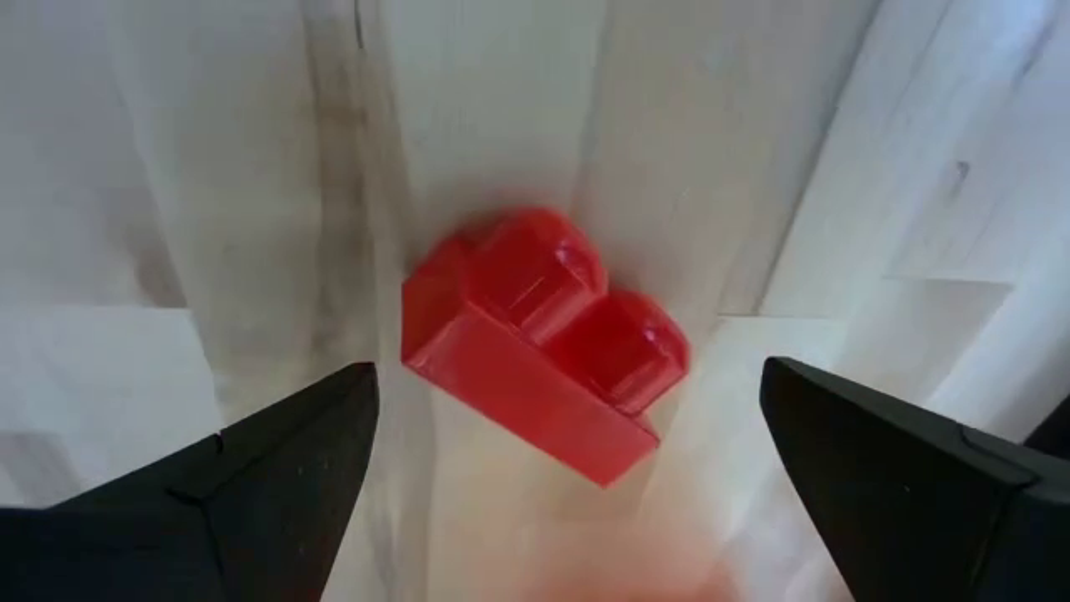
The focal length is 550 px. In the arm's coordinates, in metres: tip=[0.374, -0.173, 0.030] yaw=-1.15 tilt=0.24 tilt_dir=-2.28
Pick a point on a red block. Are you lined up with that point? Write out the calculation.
Red block: pixel (555, 350)
Where the gripper would land: (583, 381)
Gap right in the image ≈ -0.005 m
Gap up in the image ≈ 0.004 m
Image right, in the arm's axes = (cos(yaw), sin(yaw)) = (cos(-1.15), sin(-1.15)) = (0.408, -0.913)
Image up, in the arm's axes = (-sin(yaw), cos(yaw)) = (0.913, 0.408)
Move = gap right * image right + gap up * image up = -0.005 * (0.408, -0.913) + 0.004 * (0.913, 0.408) = (0.002, 0.006) m
New position = tip + move = (0.374, -0.173) + (0.002, 0.006) = (0.376, -0.167) m
Length of the move = sqrt(0.002^2 + 0.006^2) = 0.006 m
Lined up (within 0.02 m)? 0.006 < 0.02, so yes
